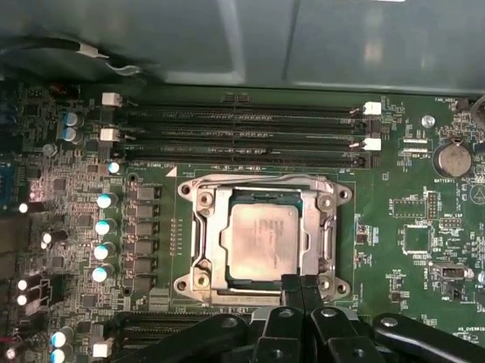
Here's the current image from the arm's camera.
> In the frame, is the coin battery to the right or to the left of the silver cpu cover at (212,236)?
Right
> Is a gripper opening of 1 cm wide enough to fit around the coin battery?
No
